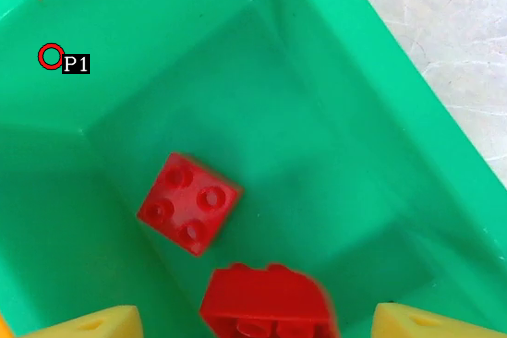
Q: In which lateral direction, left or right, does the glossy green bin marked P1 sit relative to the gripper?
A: left
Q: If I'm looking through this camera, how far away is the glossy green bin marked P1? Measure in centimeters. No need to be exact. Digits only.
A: 11
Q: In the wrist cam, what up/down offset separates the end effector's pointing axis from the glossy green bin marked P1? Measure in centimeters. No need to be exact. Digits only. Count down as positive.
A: -6
